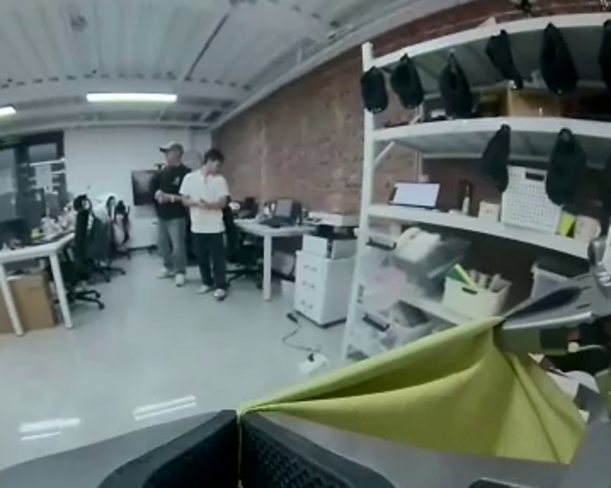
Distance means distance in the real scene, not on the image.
range the point at (x=283, y=87) to the point at (x=85, y=215): 2.79 m
viewer distance to the point at (x=216, y=181): 2.46 m
camera-nearest of the point at (x=46, y=383) and the point at (x=242, y=148): the point at (x=46, y=383)
farther from viewpoint the point at (x=395, y=175) vs the point at (x=181, y=238): the point at (x=181, y=238)
camera range to the point at (x=283, y=87): 3.18 m
the point at (x=216, y=181) → the point at (x=395, y=175) length: 1.62 m
3D dist the point at (x=181, y=238) to the point at (x=46, y=383): 2.08 m
the point at (x=85, y=215) z distance from camera: 1.81 m
